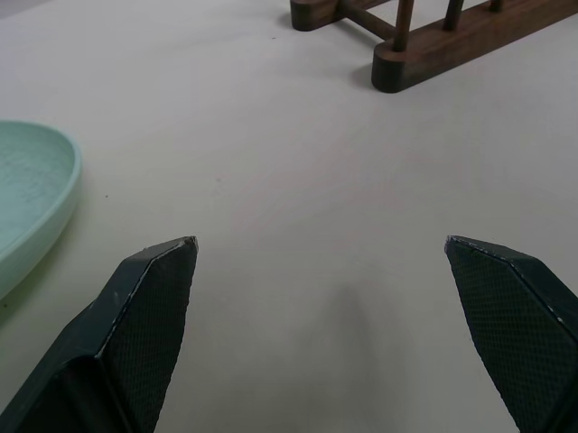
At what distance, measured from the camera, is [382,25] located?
0.222 metres

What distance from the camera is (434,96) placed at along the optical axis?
8.01 inches

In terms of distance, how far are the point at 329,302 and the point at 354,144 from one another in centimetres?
9.0

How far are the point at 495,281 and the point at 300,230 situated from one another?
0.085 meters

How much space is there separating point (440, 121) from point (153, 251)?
0.167 meters

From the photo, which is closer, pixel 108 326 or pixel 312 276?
pixel 108 326

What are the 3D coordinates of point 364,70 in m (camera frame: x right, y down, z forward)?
(0.047, -0.093, 0.224)

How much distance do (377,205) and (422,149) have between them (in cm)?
4.5

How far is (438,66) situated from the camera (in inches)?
8.26

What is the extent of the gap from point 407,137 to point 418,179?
0.100ft

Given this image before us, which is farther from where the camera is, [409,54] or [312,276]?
[409,54]

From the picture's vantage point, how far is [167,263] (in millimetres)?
81

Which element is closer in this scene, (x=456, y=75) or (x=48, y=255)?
(x=48, y=255)

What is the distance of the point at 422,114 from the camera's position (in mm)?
195

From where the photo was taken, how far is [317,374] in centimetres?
11.4

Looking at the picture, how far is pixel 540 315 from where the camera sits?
0.209 ft

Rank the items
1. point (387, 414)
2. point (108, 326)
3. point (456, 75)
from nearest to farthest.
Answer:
point (108, 326) → point (387, 414) → point (456, 75)

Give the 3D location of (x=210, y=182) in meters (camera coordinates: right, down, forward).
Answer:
(-0.039, -0.018, 0.177)

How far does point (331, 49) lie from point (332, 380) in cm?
21.4

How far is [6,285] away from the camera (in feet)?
0.418

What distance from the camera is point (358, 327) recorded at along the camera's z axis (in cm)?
12.3

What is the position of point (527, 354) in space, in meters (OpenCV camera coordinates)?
(0.046, 0.026, 0.067)

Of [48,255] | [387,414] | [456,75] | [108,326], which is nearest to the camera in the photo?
[108,326]
